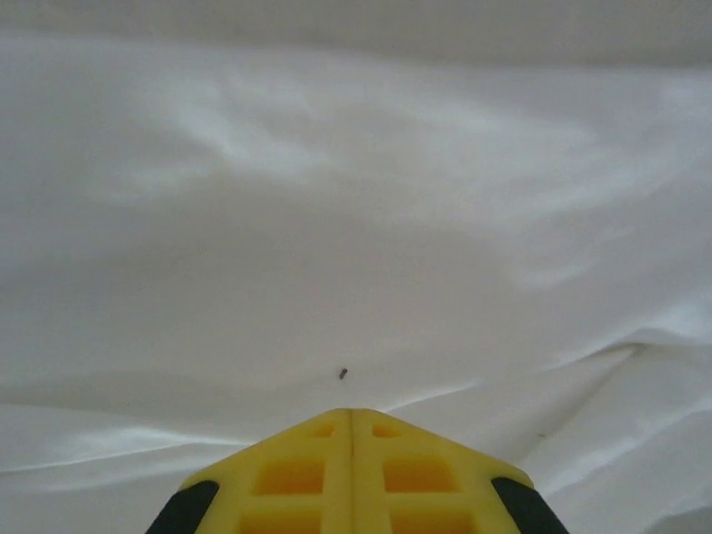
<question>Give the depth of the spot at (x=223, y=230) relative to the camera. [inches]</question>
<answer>Around 5.2in.</answer>
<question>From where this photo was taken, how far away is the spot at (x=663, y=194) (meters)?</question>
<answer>Around 0.182m.</answer>
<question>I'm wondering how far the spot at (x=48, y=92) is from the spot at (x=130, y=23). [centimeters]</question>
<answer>Around 2.8cm.</answer>
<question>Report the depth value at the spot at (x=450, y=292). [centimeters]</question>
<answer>Around 16.1cm.</answer>
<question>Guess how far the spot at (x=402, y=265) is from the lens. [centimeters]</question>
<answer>Around 15.3cm.</answer>
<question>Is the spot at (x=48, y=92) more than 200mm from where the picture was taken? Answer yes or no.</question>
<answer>No.</answer>
